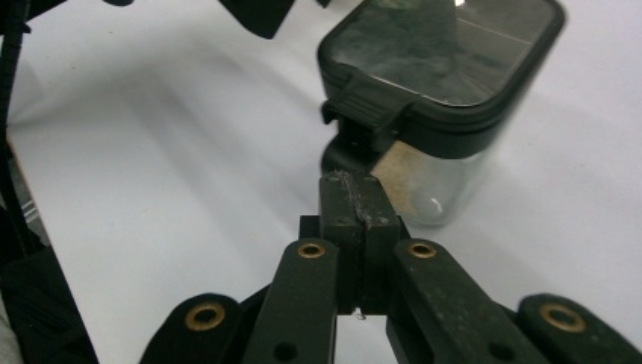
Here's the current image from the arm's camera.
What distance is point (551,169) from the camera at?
17.8 cm

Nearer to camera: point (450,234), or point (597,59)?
point (450,234)

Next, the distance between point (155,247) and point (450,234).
16.9 cm

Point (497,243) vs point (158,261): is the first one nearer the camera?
yes

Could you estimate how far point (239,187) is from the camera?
20.8 cm

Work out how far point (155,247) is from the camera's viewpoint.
19.7 cm

